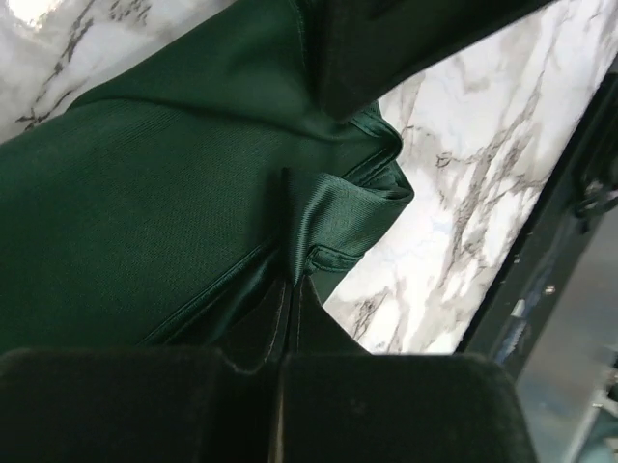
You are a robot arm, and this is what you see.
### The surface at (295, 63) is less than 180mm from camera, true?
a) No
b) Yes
b) Yes

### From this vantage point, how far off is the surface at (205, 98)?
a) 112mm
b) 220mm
a) 112mm

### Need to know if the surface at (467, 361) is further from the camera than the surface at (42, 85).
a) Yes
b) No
b) No

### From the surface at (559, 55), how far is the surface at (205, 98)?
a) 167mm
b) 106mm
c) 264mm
c) 264mm

